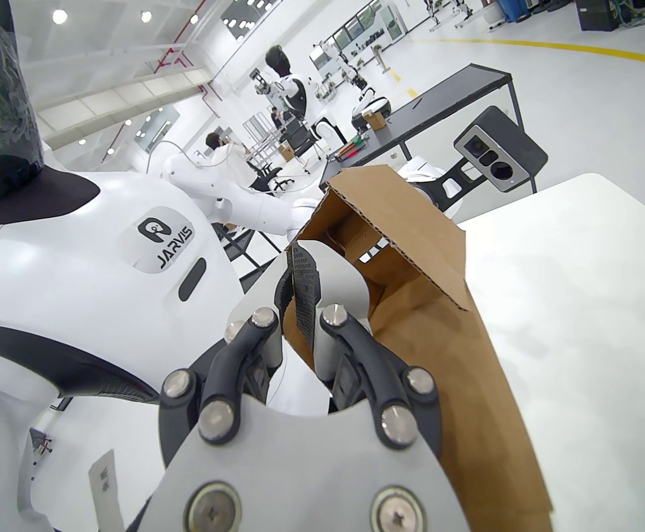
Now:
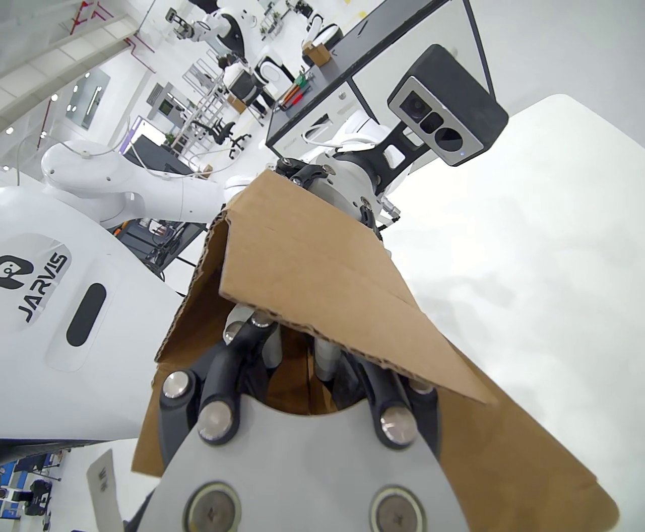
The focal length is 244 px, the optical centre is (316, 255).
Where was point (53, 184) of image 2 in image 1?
[171, 181]
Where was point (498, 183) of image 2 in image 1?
[533, 242]
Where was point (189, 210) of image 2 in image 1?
[263, 221]
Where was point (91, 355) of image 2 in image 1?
[189, 311]
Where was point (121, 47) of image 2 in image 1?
[194, 92]
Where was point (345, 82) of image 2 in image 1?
[398, 145]
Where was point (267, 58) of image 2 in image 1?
[323, 119]
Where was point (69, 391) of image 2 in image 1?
[168, 337]
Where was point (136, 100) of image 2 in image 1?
[198, 137]
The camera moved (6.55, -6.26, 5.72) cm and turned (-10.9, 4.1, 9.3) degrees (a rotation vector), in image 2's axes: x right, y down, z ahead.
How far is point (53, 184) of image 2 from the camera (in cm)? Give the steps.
In image 1: (171, 181)
Lens distortion: too large to triangulate
Depth ≈ 33.3 cm
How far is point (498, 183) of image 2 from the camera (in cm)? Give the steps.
In image 1: (533, 242)
Lens distortion: too large to triangulate
Depth ≈ 50.6 cm
